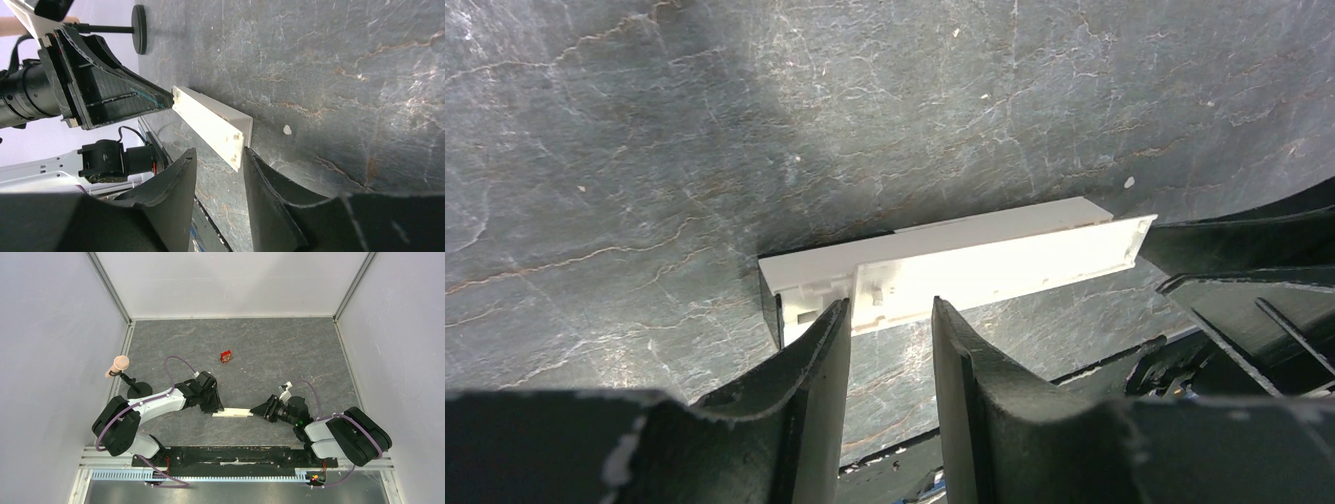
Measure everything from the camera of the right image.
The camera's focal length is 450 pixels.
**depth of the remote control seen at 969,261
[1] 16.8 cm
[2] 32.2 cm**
1

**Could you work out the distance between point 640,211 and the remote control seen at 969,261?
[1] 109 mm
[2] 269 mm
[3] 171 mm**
1

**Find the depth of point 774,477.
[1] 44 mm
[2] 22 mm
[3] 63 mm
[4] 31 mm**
3

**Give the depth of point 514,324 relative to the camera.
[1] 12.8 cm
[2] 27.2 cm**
1

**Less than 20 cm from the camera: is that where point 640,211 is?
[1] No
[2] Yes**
2

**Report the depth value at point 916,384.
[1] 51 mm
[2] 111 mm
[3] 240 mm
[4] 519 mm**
3

